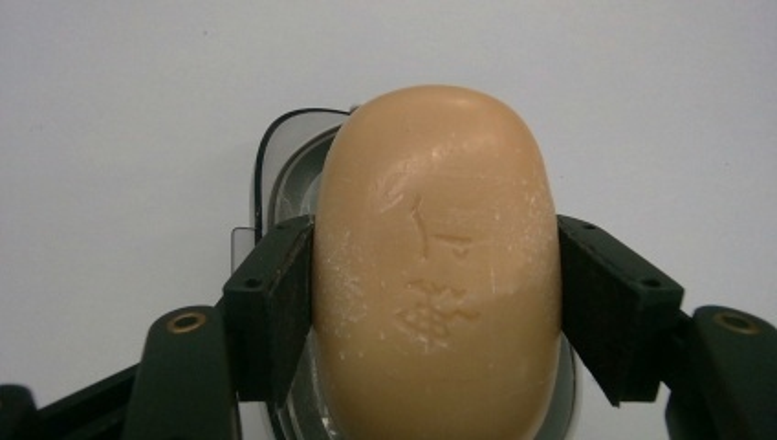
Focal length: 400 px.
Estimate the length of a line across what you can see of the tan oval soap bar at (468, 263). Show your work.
True span ≈ 5.2 cm
Edges: (314, 263), (558, 263)
Apparent span = 558 - 314 = 244 px
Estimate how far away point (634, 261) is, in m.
0.075
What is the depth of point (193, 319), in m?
0.068
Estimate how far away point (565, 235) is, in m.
0.088
